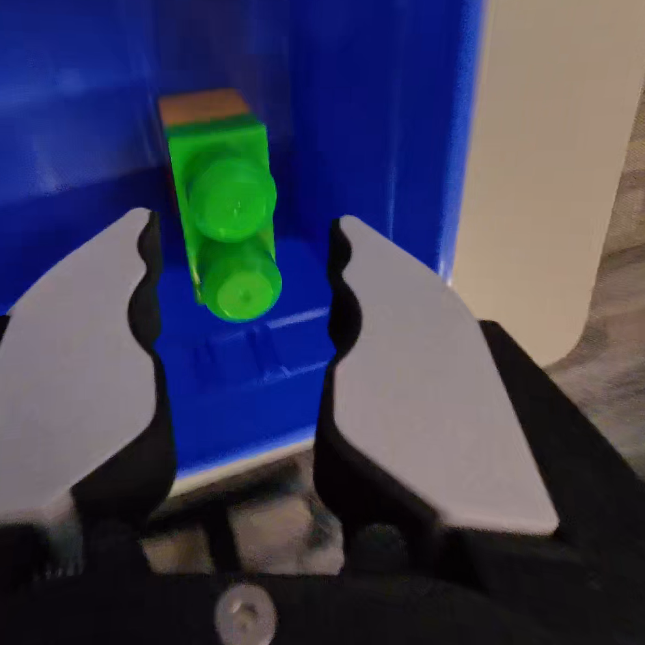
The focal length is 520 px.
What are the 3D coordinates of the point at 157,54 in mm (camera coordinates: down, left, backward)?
(-102, 63, -181)

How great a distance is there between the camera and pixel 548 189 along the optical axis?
0.300 m

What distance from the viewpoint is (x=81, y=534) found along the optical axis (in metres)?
0.067

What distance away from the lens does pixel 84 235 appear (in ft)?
0.702

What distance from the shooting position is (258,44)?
7.58 inches

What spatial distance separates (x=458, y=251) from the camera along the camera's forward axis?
1.000 ft

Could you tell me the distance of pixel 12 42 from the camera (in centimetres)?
15.9

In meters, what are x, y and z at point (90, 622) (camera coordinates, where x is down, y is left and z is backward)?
(0.028, 0.022, -0.051)

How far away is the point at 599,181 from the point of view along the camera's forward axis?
310 millimetres

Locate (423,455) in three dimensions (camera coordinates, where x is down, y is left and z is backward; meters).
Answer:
(0.017, -0.013, -0.076)

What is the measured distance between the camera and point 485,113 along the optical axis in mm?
255

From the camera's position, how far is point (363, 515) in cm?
7.9
